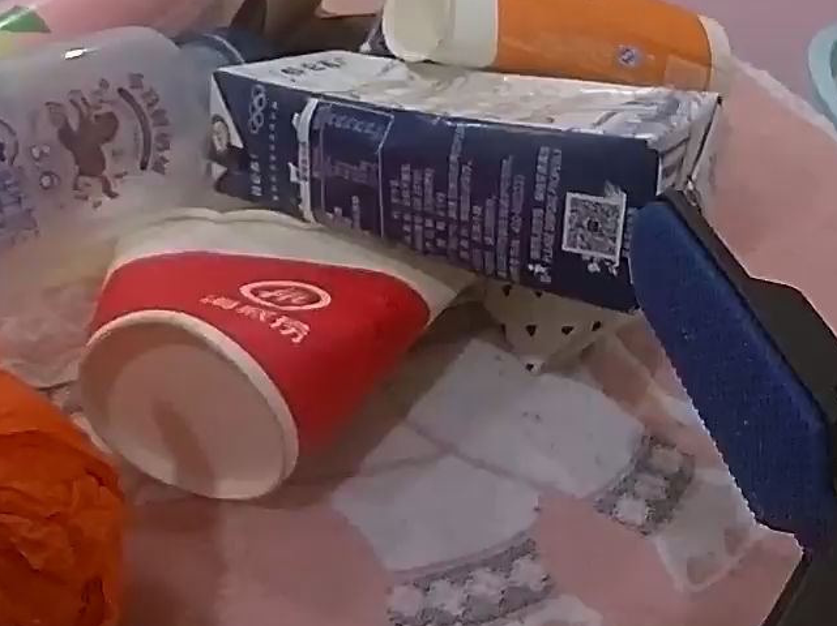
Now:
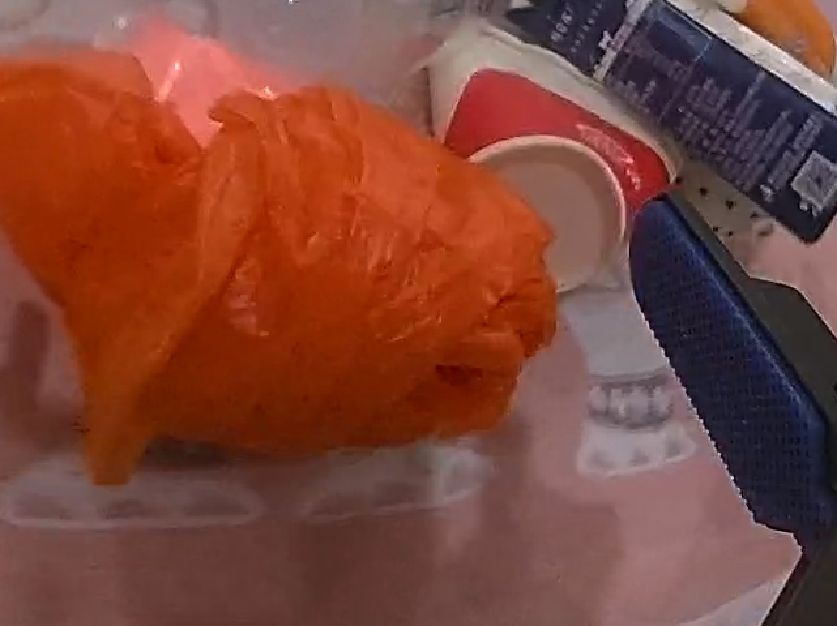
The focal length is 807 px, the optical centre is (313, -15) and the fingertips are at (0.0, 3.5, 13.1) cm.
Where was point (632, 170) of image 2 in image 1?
[308, 317]
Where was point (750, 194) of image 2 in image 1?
[526, 283]
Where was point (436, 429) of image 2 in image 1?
out of view
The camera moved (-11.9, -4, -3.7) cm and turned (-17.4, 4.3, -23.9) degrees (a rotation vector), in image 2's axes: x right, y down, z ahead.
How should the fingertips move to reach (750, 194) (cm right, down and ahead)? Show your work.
Same point in image 1: (526, 283)
Lens distortion: too large to triangulate
Estimated depth ≈ 21.4 cm
Right of the camera ≈ 13.3 cm
Down from the camera ≈ 6.4 cm
From the fingertips = (right, down, depth) - fingertips = (13.3, 6.4, 21.4) - (0.0, 3.5, 13.1) = (13.3, 2.9, 8.3) cm
Is that point where the fingertips would close? no
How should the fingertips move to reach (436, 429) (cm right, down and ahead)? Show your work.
Same point in image 1: out of view, so can't triangulate
Estimated depth ≈ 13.7 cm
Right of the camera ≈ 2.4 cm
Down from the camera ≈ 8.6 cm
From the fingertips = (right, down, depth) - fingertips = (2.4, 8.6, 13.7) - (0.0, 3.5, 13.1) = (2.4, 5.1, 0.6) cm
Is that point where the fingertips would close? no
